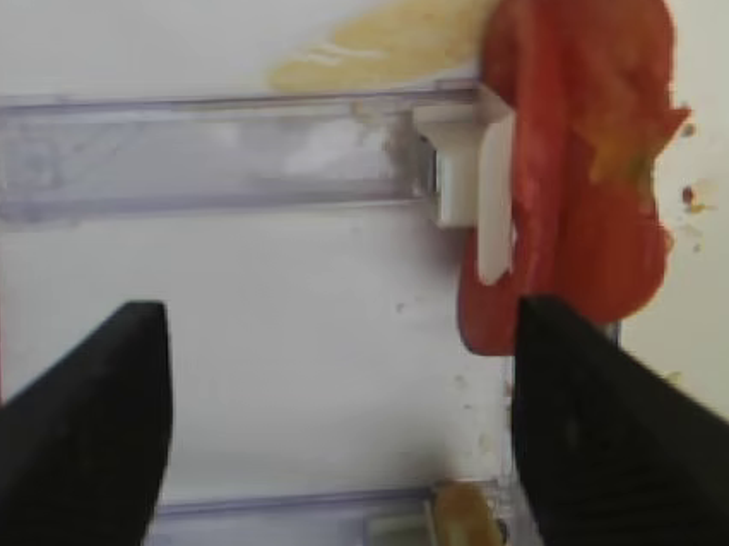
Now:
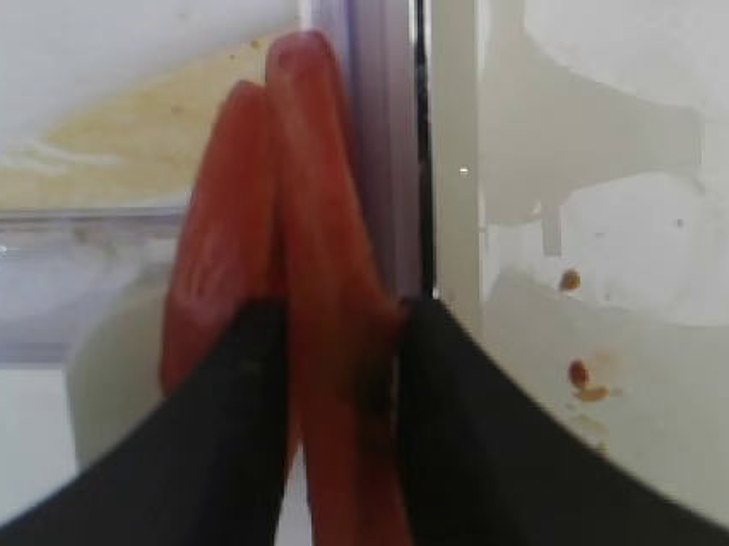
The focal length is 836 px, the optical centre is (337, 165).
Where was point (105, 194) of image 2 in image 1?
[371, 78]
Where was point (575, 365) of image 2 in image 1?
[686, 189]
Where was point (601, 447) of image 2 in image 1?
[698, 246]
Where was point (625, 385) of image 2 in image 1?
[717, 202]
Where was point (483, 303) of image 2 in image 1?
hidden
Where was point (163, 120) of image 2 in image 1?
[420, 23]
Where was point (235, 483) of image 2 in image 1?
on the gripper
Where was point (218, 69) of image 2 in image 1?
out of view
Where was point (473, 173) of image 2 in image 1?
hidden
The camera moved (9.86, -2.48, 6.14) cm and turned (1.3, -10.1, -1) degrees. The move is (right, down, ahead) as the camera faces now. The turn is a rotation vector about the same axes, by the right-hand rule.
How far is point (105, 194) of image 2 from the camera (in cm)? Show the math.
In image 1: (371, 78)
Lens distortion: small
Without the rotation = (371, 78) rotated by (-1.3, 10.1, 1) degrees = (522, 97)
Shift in x = 522 - 105 = 417 px
Pixels from centre = 522 - 337 = 185 px
Depth = (focal length * move right - pixels from centre * move ahead) / shift = (836 * 9.86 - 185 * 6.14) / 417 = (8242.96 - 1135.9) / 417 = 7107.06 / 417 = 17.0 cm
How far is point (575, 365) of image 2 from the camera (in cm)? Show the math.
In image 1: (686, 189)
Lens distortion: small
Without the rotation = (686, 189) rotated by (-1.3, 10.1, 1) degrees = (875, 219)
Shift in x = 875 - 575 = 300 px
Pixels from centre = 875 - 337 = 538 px
Depth = (focal length * move right - pixels from centre * move ahead) / shift = (836 * 9.86 - 538 * 6.14) / 300 = (8242.96 - 3303.32) / 300 = 4939.64 / 300 = 16.5 cm
